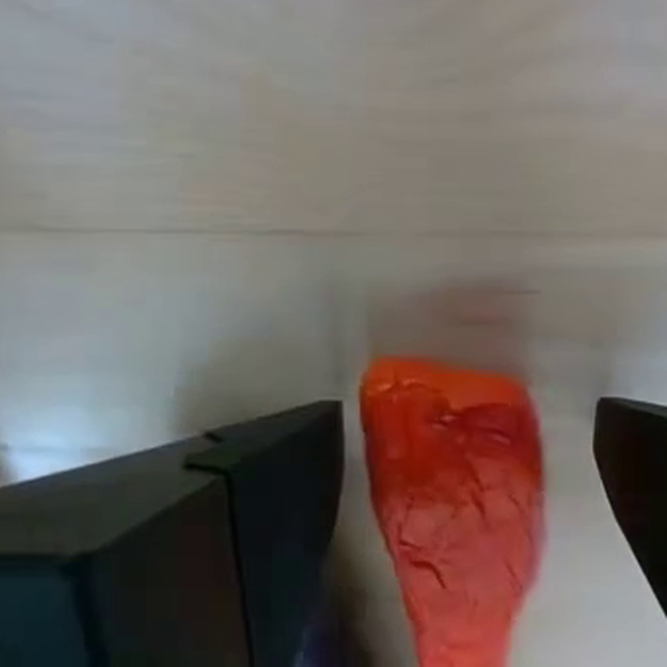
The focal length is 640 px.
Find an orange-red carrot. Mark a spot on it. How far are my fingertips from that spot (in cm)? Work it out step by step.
Where the fingertips would meet: pixel (461, 432), depth ~ 11.0 cm
Orange-red carrot: pixel (450, 501), depth ~ 10.4 cm
Forward = object depth - fingertip depth = 10.4 - 11.0 = -0.6 cm
Right of the fingertips ~ -0.2 cm
Down from the fingertips ~ 1.1 cm
Straight-line distance = sqrt(forward**2 + right**2 + down**2) = sqrt((-0.6)**2 + (-0.2)**2 + 1.1**2) = 1.3 cm
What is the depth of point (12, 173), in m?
0.09
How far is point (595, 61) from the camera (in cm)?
7.9
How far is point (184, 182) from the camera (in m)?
0.09
